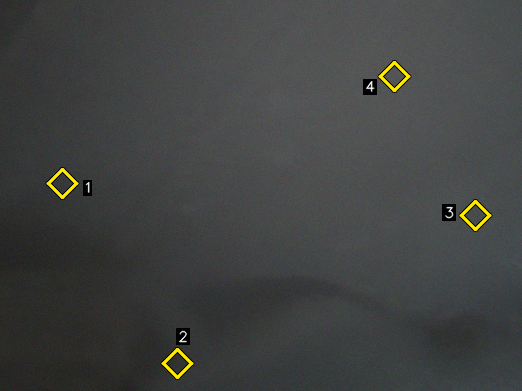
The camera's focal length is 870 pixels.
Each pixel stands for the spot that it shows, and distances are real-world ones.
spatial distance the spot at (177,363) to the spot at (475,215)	3.6 centimetres
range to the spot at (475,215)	10.2 centimetres
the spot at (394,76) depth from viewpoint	9.2 centimetres
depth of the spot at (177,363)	10.0 centimetres
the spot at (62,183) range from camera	8.7 centimetres
